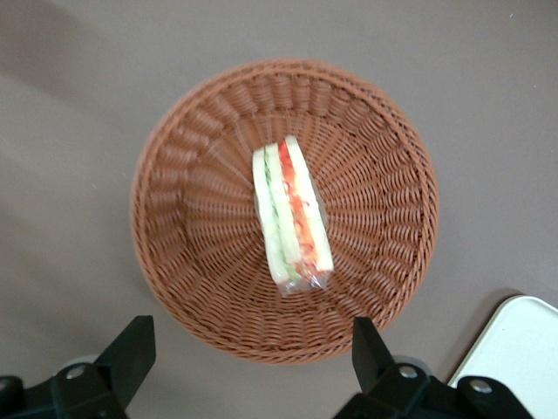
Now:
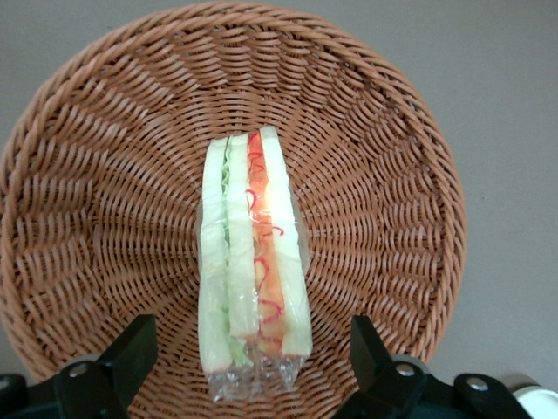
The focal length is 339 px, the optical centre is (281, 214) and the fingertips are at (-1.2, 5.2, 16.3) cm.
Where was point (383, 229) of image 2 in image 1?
[382, 193]
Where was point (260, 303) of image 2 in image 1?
[300, 245]
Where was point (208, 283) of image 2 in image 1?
[269, 238]
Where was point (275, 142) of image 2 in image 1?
[297, 147]
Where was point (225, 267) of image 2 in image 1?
[277, 229]
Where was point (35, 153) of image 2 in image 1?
[149, 179]
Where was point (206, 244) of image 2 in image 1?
[264, 218]
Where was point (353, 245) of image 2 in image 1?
[362, 208]
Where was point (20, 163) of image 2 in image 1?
[144, 187]
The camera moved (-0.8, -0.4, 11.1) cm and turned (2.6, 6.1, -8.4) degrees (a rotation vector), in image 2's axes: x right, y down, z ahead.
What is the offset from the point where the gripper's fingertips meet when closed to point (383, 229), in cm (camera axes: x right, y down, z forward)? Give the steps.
Same point in image 1: (382, 193)
Lens distortion: small
Without the rotation = (382, 193) rotated by (-2.6, -6.1, 8.4) degrees = (345, 221)
Shift in x = 345 - 383 = -38 px
Pixels from centre = 345 - 281 = 64 px
Depth = (focal length × move right - pixels from centre × move ahead) / shift = (339 × (-0.8) - 64 × 11.1) / (-38) = (-271.2 - 710.4) / (-38) = -981.6 / (-38) = 25.8 cm
Right of the camera = (x - centre x) × depth / focal length = (383 - 281) × 25.8 / 339 = 7.8 cm
Down from the camera = (y - centre y) × depth / focal length = (229 - 214) × 25.8 / 339 = 1.1 cm
Offset = (right, down, depth) - fingertips = (7.8, 1.1, 25.8) - (-1.2, 5.2, 16.3) = (9.0, -4.1, 9.5) cm
Between the fingers? no
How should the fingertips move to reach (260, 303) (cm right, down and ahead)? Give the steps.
Same point in image 1: (300, 245)
Lens distortion: small
Without the rotation = (300, 245) rotated by (-2.6, -6.1, 8.4) degrees = (258, 260)
Shift in y = 260 - 303 = -43 px
Pixels from centre = 260 - 214 = 46 px
Depth = (focal length × move down - pixels from centre × move ahead) / shift = (339 × (-0.4) - 46 × 11.1) / (-43) = (-135.6 - 510.6) / (-43) = -646.2 / (-43) = 15.0 cm
Right of the camera = (x - centre x) × depth / focal length = (260 - 281) × 15.0 / 339 = -0.9 cm
Down from the camera = (y - centre y) × depth / focal length = (303 - 214) × 15.0 / 339 = 3.9 cm
Offset = (right, down, depth) - fingertips = (-0.9, 3.9, 15.0) - (-1.2, 5.2, 16.3) = (0.3, -1.3, -1.3) cm
Between the fingers? maybe
